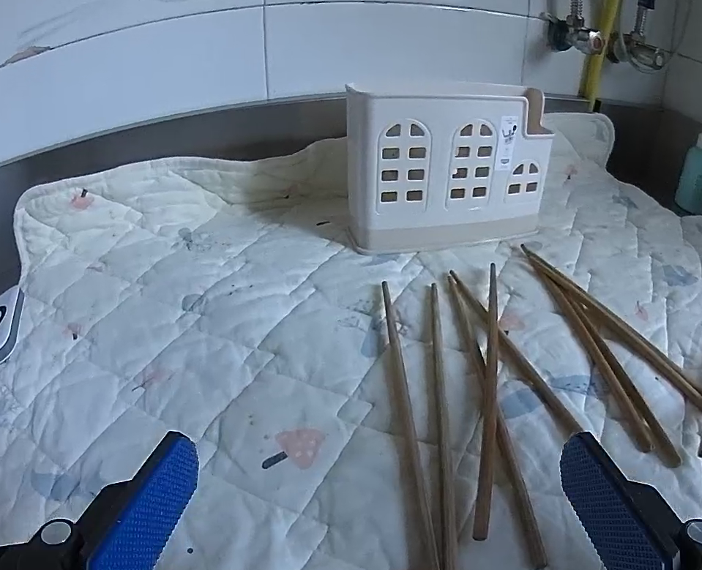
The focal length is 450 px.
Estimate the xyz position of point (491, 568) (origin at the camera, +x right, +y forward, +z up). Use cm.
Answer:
(6.3, 17.0, -13.0)

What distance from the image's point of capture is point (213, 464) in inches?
8.74

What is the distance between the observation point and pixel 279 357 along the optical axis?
292 millimetres

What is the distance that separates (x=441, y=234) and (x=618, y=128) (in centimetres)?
42.8

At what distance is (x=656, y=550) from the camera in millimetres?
54

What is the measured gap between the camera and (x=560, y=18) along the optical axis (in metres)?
0.488

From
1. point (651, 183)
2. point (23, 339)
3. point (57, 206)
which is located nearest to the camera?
point (23, 339)

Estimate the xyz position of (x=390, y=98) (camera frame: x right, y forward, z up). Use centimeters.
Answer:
(2.9, 32.7, 14.4)

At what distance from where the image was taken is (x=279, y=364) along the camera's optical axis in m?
0.286

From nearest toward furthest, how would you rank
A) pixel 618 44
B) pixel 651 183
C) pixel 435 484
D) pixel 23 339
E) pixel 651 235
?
pixel 435 484
pixel 23 339
pixel 651 235
pixel 618 44
pixel 651 183

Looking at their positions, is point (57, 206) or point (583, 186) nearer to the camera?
point (57, 206)

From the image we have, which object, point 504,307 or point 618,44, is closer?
point 504,307

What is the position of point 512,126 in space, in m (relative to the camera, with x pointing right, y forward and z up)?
(0.139, 0.358, 0.140)

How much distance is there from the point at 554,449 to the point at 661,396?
9.9cm

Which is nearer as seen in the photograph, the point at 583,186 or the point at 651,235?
the point at 651,235

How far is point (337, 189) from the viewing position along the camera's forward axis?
0.498 meters

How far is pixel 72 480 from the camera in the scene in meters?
0.205

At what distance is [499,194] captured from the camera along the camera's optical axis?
396mm

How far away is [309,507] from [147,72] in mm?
433

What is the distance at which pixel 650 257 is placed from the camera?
0.393 meters

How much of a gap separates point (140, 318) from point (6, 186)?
0.271 metres

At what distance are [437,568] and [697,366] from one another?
25.4 cm

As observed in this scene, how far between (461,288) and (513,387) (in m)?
0.104
